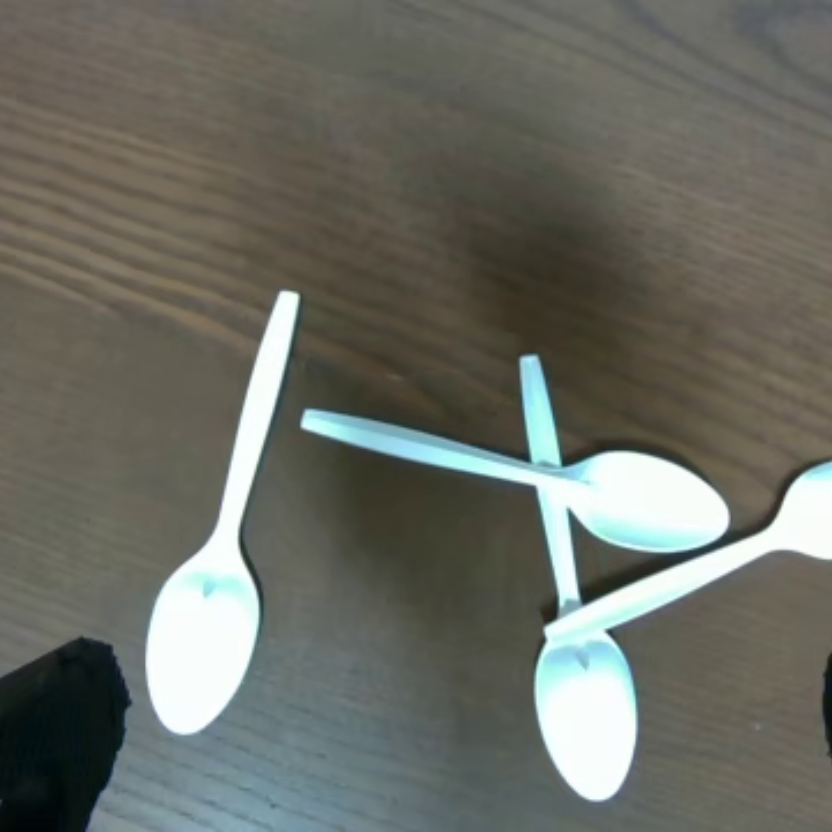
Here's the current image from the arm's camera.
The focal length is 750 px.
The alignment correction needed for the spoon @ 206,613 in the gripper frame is 91 mm left and 107 mm down.
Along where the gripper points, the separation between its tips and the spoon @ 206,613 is 136 mm.
